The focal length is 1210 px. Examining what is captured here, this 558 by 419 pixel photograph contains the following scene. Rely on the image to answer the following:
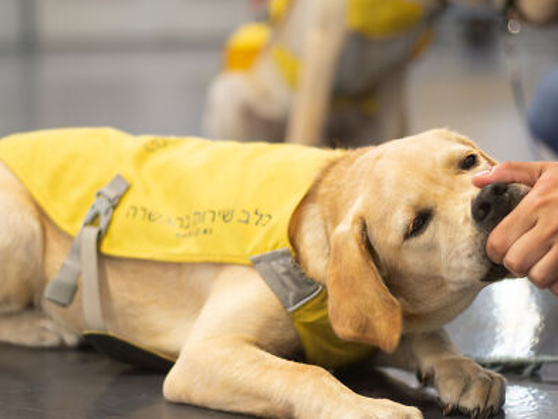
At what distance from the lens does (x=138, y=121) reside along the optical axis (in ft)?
18.8

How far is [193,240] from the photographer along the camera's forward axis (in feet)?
6.77

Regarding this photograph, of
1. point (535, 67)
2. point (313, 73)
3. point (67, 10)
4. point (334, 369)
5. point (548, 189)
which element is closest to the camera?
point (548, 189)

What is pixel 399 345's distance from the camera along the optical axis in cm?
203

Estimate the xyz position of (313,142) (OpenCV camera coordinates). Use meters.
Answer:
(0.11, -0.22, 3.99)

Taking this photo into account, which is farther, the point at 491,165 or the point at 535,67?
the point at 535,67

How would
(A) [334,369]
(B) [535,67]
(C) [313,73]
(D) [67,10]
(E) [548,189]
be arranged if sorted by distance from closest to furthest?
(E) [548,189] → (A) [334,369] → (C) [313,73] → (B) [535,67] → (D) [67,10]

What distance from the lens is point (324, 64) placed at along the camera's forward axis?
3951mm

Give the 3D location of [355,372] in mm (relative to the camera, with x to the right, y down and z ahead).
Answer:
(133, 284, 2094)

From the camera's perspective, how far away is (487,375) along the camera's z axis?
1.87m

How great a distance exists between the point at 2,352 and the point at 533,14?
2.27m

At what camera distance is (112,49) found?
12.3m

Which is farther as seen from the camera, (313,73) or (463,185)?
(313,73)

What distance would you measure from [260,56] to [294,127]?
0.52m

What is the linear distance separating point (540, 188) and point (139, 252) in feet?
2.48

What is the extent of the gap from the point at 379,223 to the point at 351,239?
0.22ft

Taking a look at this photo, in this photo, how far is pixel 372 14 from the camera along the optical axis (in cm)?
388

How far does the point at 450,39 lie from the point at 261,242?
10.9 m

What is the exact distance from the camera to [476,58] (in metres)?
10.7

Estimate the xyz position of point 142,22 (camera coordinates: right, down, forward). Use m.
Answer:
(-1.56, -2.15, 13.83)

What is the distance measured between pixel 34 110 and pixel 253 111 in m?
2.42

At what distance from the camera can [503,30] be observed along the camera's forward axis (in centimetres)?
439
